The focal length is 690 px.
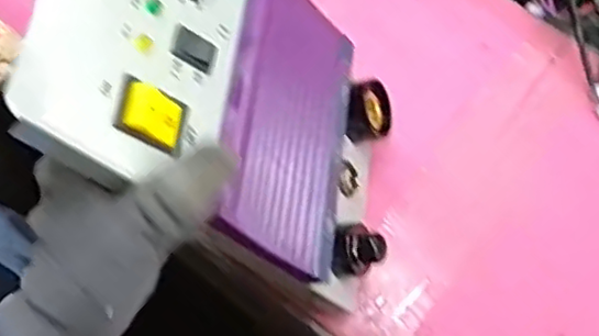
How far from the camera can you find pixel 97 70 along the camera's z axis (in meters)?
0.274

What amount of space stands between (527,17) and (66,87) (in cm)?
37.1

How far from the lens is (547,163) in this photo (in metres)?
0.471

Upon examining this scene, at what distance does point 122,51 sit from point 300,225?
0.119 meters

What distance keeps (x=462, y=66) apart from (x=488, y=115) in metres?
0.041

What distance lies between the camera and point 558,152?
475mm

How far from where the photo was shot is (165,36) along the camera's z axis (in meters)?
0.302

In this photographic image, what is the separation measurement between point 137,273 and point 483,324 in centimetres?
23.1

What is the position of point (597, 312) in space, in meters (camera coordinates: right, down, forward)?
(0.182, 0.089, 0.429)

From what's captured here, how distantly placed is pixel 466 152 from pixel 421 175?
37 mm

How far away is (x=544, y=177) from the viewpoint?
1.530ft

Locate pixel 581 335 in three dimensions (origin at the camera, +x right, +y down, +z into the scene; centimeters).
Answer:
(17.1, 10.1, 42.4)

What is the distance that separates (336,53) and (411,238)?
127mm

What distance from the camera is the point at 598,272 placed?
440mm

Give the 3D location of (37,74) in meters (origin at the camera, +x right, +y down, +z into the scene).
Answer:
(-0.097, -0.035, 0.255)

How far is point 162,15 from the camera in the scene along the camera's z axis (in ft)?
0.993

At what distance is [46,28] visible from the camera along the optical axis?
0.262 metres

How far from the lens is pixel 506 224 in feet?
1.470
